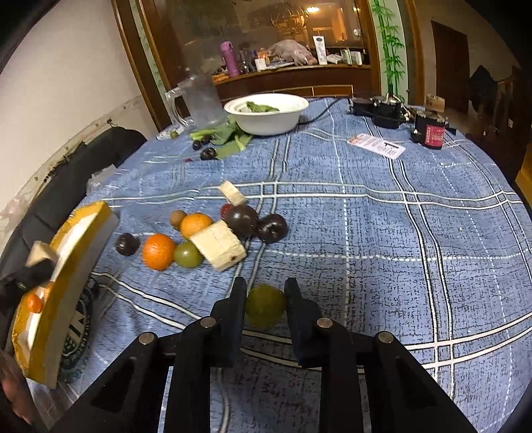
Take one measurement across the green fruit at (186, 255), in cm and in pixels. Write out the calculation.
Actual size ≈ 2.5 cm
Opposite edges: (178, 244), (195, 267)
Apparent size = √((195 − 178)² + (267 − 244)²) = 29 px
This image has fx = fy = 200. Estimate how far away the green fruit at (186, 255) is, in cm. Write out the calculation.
Depth = focal length × actual size ÷ apparent size = 200 × 2.5 ÷ 29 = 17.2 cm
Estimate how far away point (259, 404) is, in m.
0.09
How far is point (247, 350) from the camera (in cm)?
11.5
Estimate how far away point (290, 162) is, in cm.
25.5
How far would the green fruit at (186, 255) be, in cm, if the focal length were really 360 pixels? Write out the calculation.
Depth = focal length × actual size ÷ apparent size = 360 × 2.5 ÷ 29 = 31.0 cm
